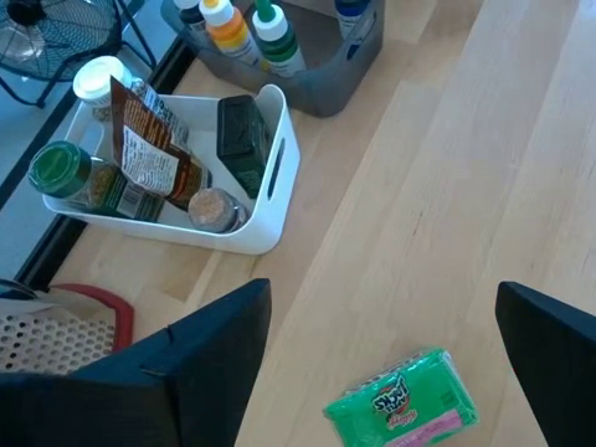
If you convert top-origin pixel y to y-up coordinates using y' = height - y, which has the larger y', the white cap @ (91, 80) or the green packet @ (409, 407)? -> The white cap.
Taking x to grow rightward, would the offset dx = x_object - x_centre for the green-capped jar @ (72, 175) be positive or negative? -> Negative.
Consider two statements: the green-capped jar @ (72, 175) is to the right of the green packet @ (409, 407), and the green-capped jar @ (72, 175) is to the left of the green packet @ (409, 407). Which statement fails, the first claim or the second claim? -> The first claim.
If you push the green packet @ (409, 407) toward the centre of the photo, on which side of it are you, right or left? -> Right.
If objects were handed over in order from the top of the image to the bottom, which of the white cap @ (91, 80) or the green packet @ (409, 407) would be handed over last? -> The green packet.
